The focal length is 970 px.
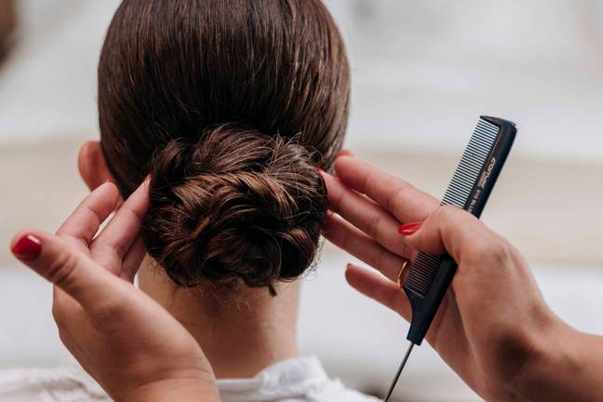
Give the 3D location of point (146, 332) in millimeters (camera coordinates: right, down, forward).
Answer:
(-106, 90, 663)

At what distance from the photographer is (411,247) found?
2.58 feet

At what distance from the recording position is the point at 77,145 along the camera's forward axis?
6.77ft

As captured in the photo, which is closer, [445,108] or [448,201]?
[448,201]

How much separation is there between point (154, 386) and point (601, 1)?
2.96 metres

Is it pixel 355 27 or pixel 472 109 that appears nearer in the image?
pixel 472 109

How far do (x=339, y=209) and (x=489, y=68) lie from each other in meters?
2.05

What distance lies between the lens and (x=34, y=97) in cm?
238

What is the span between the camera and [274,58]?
0.87 metres

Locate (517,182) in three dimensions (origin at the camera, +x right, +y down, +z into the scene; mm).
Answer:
(429, -36, 1926)

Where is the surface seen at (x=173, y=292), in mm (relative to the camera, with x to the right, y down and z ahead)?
(-124, 89, 933)

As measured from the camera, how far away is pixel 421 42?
3.02 metres

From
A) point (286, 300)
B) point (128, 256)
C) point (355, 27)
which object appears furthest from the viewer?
point (355, 27)

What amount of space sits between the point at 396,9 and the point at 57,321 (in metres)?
2.63

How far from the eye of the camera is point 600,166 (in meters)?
2.04

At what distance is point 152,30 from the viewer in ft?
2.82

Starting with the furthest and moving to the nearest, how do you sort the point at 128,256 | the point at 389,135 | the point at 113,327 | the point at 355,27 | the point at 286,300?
1. the point at 355,27
2. the point at 389,135
3. the point at 286,300
4. the point at 128,256
5. the point at 113,327

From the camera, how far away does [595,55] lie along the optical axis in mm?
2998

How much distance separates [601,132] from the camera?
2.27 meters

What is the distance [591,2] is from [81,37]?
1.70 meters

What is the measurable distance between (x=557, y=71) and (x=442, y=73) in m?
0.36

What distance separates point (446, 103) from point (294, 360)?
1.61 metres

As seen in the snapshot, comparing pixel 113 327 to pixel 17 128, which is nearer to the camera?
pixel 113 327
